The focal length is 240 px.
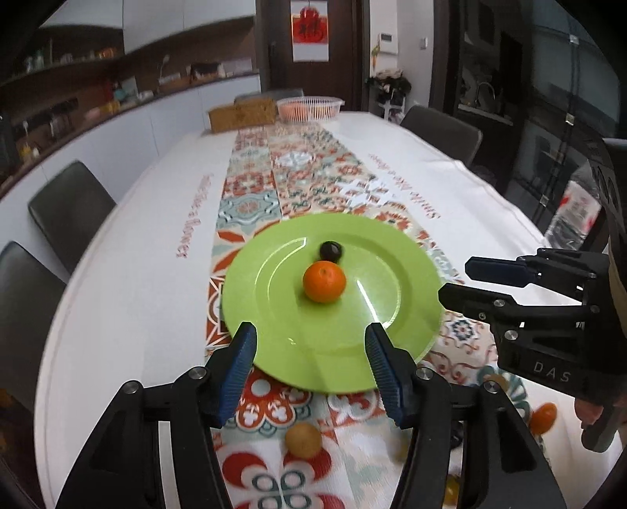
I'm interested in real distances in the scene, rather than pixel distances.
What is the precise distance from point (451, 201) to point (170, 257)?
1.536 feet

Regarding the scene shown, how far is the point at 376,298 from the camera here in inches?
9.03

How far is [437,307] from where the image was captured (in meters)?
0.201

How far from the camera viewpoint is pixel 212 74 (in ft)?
4.289

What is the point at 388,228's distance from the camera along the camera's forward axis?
0.280 metres

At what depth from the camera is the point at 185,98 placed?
49.70 inches

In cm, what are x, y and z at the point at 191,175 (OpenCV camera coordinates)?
(-27.5, -20.8, 48.2)

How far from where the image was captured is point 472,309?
0.112m

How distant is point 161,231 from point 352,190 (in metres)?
0.326

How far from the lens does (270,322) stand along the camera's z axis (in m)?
0.210

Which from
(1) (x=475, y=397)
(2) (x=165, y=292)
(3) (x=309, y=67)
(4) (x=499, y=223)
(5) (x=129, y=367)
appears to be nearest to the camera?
(1) (x=475, y=397)

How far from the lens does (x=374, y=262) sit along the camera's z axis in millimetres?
263

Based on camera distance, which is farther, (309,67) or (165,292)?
(309,67)

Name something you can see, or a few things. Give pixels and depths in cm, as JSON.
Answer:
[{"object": "woven box", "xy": [243, 114], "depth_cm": 73.5}, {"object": "dark round fruit", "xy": [331, 251], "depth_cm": 24.7}, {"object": "green plate", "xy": [408, 313], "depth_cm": 20.9}, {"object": "orange mandarin", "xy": [324, 282], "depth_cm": 21.2}, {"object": "small brown fruit", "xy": [302, 439], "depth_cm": 12.9}, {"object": "tiled runner", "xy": [298, 168], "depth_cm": 46.1}]

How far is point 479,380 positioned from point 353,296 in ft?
0.504

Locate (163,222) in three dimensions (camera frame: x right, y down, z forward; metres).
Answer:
(-0.252, -0.074, 0.353)

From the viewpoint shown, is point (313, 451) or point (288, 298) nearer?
point (313, 451)

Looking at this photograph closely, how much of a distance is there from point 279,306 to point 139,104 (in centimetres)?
190.3
